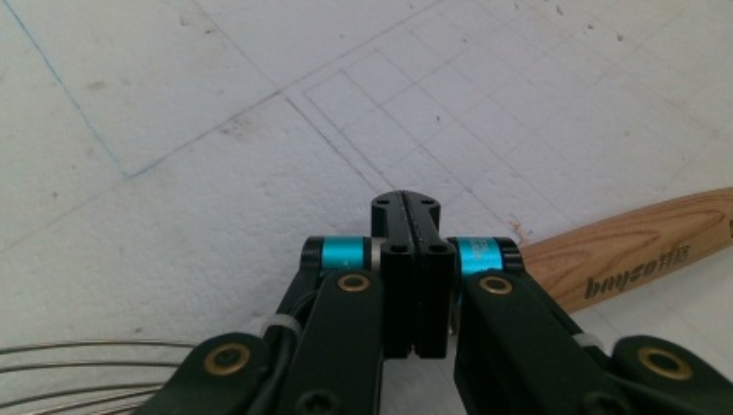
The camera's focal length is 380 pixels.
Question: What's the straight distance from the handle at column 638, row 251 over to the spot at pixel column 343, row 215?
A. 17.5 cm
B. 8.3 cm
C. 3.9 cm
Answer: B.

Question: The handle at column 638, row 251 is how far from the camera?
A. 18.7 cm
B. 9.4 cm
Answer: B.

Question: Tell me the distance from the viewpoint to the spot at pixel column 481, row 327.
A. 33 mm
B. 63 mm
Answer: B.

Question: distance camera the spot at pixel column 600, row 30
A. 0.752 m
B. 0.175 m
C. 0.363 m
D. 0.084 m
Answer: B.

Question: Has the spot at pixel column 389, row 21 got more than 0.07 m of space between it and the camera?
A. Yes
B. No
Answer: A.

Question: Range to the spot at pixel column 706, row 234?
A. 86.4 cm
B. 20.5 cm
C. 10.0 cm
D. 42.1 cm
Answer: C.

